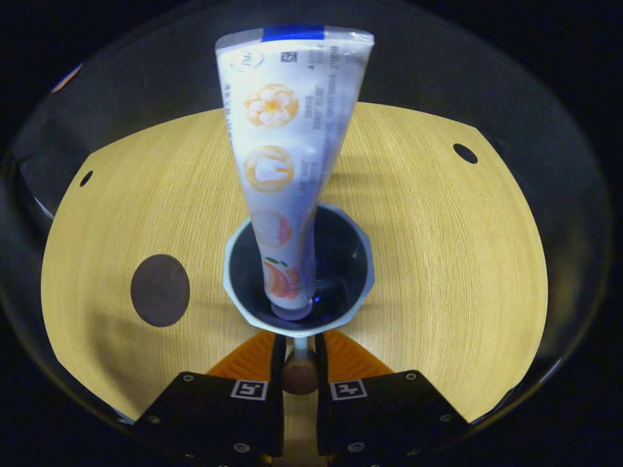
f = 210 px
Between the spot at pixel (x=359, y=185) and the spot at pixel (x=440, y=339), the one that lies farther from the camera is the spot at pixel (x=359, y=185).
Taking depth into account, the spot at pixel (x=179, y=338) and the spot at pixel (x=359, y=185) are 0.279 meters apart.
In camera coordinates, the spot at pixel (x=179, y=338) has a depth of 0.158 meters.
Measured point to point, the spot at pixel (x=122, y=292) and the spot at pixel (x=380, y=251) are 0.317 meters apart.
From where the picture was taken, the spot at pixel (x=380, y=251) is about 0.203 meters away.
